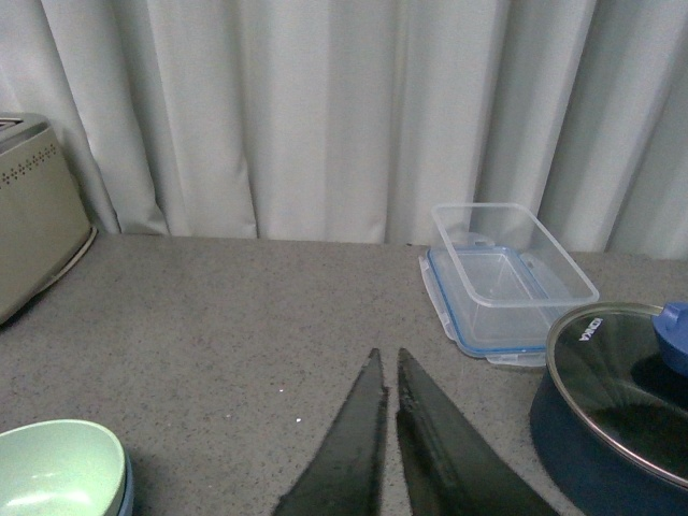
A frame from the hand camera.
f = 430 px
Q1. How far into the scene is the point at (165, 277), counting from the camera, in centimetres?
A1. ~57.4 cm.

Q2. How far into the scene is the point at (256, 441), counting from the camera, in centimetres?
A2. ~36.4 cm.

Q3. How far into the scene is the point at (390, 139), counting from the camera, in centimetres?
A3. ~56.3 cm.

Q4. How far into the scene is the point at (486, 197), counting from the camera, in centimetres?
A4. ~62.3 cm.

